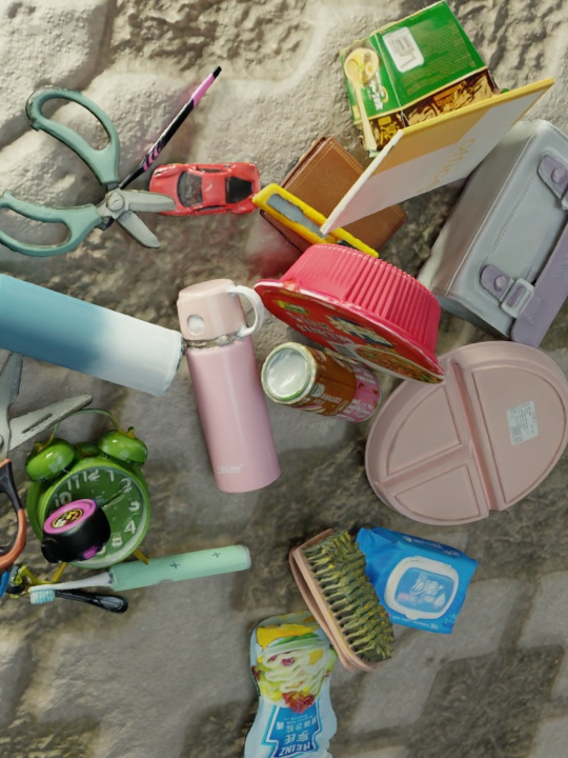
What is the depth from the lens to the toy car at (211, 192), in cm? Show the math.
Edges: (148, 190), (259, 189)
Physical size across the line of sight ≈ 10.3 cm
Size in the image = √((259 − 148)² + (190 − 189)²) = 111 px
Focal length ≈ 970 px
Distance from the camera = focal length × physical size ÷ size in the image = 970 × 10.3 ÷ 111 = 90.0 cm
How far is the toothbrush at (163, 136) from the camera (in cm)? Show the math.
Edges: (222, 68), (122, 189)
Physical size across the line of sight ≈ 14.3 cm
Size in the image = √((222 − 122)² + (189 − 68)²) = 157 px
Distance from the camera = focal length × physical size ÷ size in the image = 970 × 14.3 ÷ 157 = 88.4 cm
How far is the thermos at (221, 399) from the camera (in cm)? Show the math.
Edges: (214, 278), (249, 492)
Physical size across the line of sight ≈ 20.5 cm
Size in the image = √((249 − 214)² + (492 − 278)²) = 217 px
Distance from the camera = focal length × physical size ÷ size in the image = 970 × 20.5 ÷ 217 = 91.6 cm
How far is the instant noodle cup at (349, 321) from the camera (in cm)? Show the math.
Edges: (254, 286), (441, 367)
Physical size across the line of sight ≈ 18.6 cm
Size in the image = √((441 − 254)² + (367 − 286)²) = 204 px
Distance from the camera = focal length × physical size ÷ size in the image = 970 × 18.6 ÷ 204 = 88.4 cm
